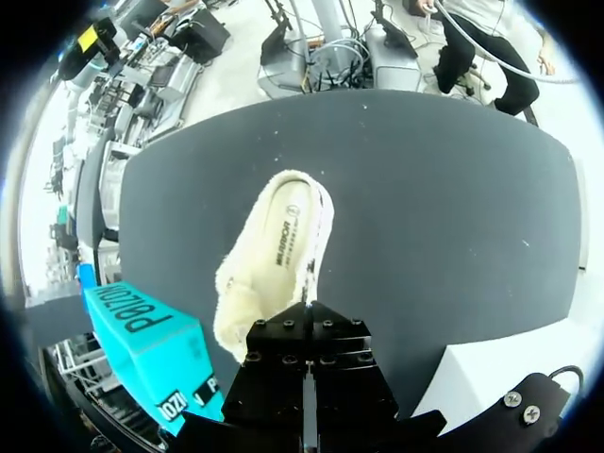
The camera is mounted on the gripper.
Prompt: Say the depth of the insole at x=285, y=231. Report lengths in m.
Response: 0.188

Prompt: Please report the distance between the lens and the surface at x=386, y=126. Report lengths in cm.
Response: 20.9

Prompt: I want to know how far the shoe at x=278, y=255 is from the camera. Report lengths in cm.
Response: 18.0

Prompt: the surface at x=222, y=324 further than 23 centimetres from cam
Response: nope

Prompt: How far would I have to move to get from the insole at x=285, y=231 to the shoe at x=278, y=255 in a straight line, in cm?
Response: 2.3

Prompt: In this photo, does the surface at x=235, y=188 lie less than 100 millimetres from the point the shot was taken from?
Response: nope

